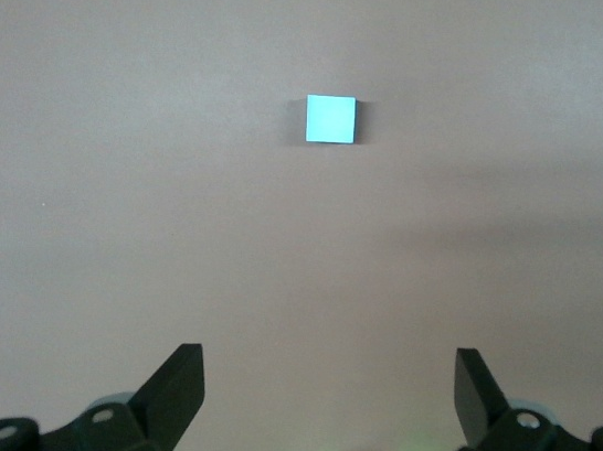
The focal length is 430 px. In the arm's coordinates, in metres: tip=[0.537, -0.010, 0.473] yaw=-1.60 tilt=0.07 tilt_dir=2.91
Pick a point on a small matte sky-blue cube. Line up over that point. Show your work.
Small matte sky-blue cube: pixel (329, 113)
Where the gripper would land: (354, 204)
Offset right in the image ≈ -0.028 m
Offset up in the image ≈ 0.129 m
Image right, in the arm's axes = (cos(yaw), sin(yaw)) = (cos(-1.60), sin(-1.60)) = (-0.029, -1.000)
Image up, in the arm's axes = (-sin(yaw), cos(yaw)) = (1.000, -0.029)
Move = offset right × image right + offset up × image up = -0.028 × (-0.029, -1.000) + 0.129 × (1.000, -0.029) = (0.130, 0.024) m
Goal = tip + move = (0.537, -0.010) + (0.130, 0.024) = (0.667, 0.014) m
Distance to move = √(0.130² + 0.024²) = 0.132 m
Lined up already (within 0.02 m)? 0.132 ≥ 0.02, so no
